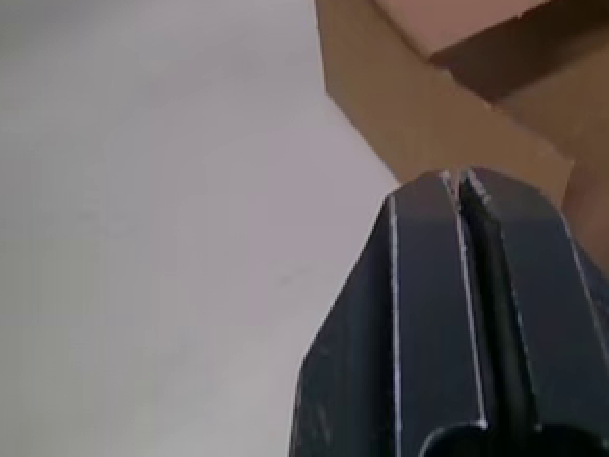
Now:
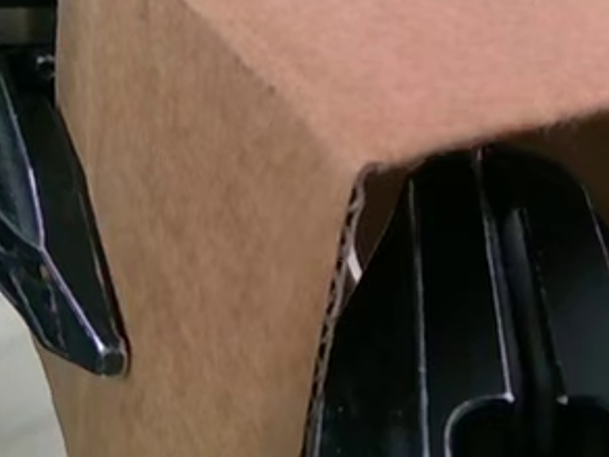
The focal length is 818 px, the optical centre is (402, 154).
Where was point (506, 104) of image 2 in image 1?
moved
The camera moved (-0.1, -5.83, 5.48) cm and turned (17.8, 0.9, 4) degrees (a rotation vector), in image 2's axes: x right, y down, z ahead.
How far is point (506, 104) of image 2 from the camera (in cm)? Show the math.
In image 1: it moved, so can't triangulate
Depth by eye ≈ 6.6 cm
